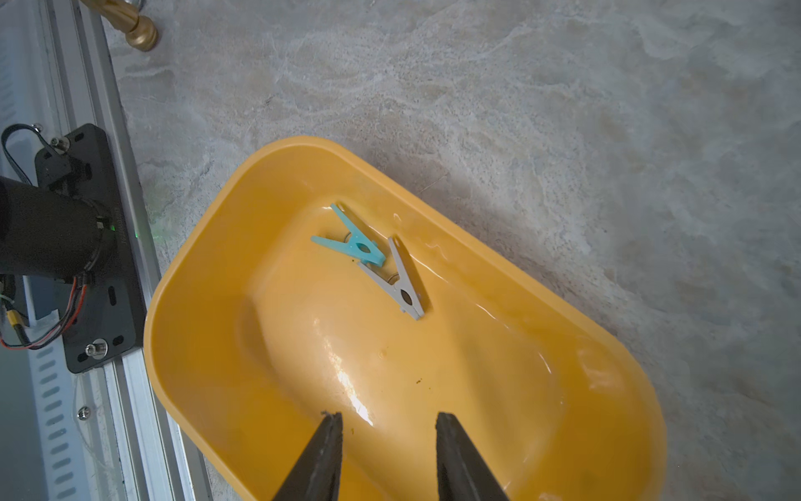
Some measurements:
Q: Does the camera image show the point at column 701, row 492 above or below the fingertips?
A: below
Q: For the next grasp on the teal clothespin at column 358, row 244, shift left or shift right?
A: left
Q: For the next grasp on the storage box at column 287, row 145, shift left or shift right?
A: left
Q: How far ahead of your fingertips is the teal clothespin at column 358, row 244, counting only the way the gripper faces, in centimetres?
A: about 12.7 centimetres
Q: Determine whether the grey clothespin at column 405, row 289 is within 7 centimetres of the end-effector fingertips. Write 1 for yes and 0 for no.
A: 0
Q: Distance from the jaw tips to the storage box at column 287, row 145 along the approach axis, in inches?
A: about 4.2 inches
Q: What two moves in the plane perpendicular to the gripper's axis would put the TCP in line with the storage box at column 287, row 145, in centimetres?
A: left by 6.0 centimetres / up by 7.2 centimetres
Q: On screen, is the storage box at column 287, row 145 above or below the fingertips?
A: above
